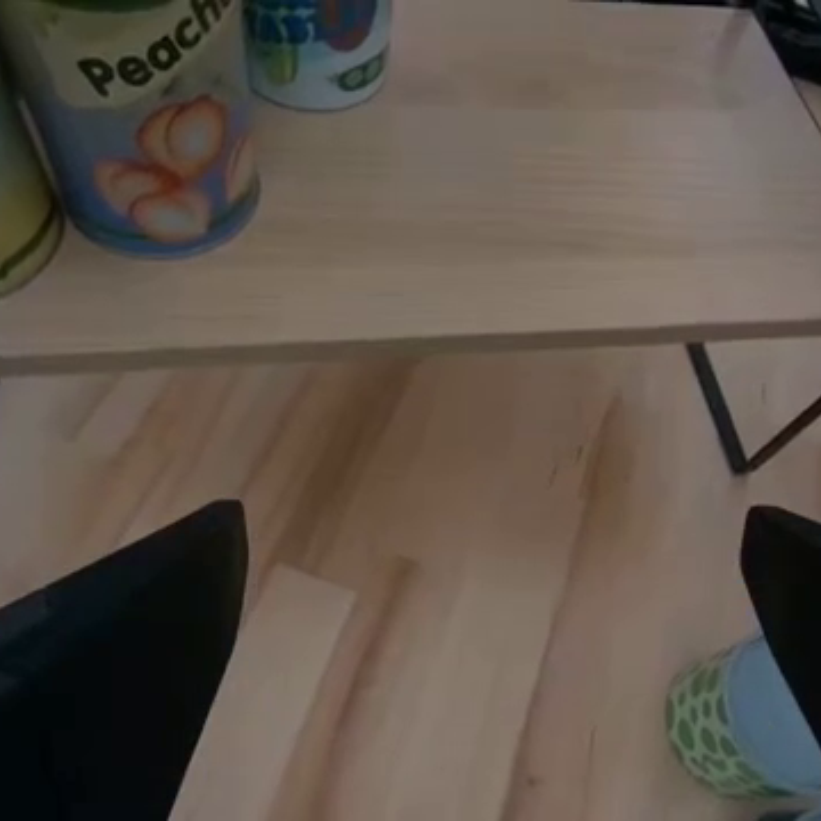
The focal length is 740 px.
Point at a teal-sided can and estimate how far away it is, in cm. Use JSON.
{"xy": [128, 64], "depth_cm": 18.8}
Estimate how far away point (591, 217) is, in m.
0.29
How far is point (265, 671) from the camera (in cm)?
32.9
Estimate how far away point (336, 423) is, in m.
0.40
